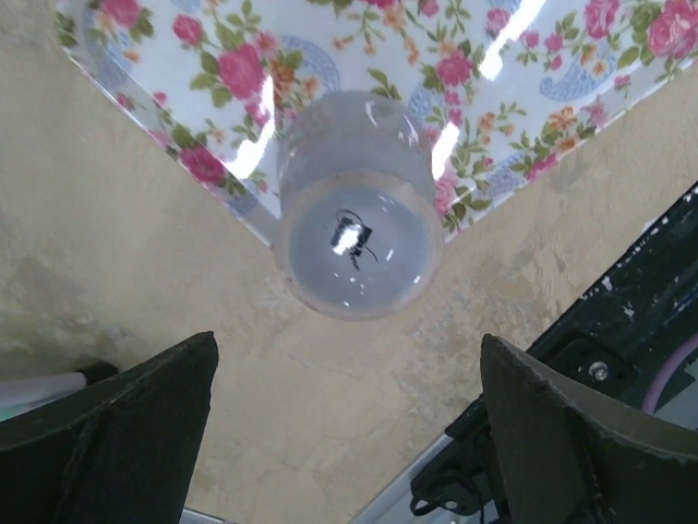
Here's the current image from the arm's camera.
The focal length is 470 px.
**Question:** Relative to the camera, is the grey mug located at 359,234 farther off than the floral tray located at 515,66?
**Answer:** No

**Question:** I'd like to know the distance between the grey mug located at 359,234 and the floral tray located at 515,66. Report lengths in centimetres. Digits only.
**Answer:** 13.4

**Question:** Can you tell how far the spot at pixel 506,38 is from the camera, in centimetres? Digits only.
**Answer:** 23.0

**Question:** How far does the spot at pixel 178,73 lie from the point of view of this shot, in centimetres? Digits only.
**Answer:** 23.9

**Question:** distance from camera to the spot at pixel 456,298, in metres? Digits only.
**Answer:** 0.311

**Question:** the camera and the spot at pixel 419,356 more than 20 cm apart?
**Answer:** Yes

